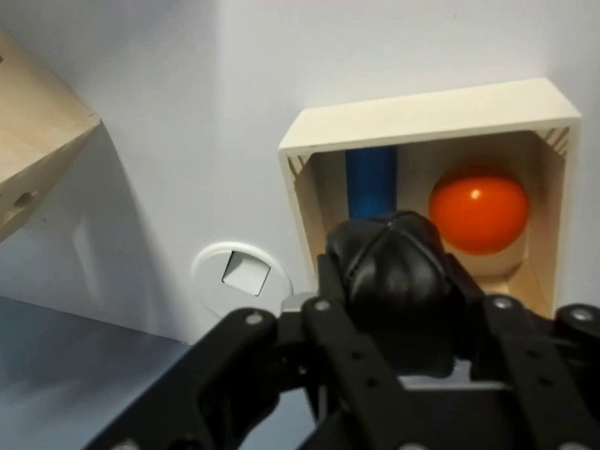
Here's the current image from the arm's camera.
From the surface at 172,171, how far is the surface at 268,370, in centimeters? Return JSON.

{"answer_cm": 23.4}

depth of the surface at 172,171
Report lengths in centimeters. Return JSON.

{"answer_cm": 32.2}

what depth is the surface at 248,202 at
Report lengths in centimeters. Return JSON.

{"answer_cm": 32.3}

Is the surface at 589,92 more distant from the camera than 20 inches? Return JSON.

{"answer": false}

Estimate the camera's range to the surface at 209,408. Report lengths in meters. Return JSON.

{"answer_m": 0.091}

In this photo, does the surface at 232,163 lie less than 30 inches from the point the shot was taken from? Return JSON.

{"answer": true}

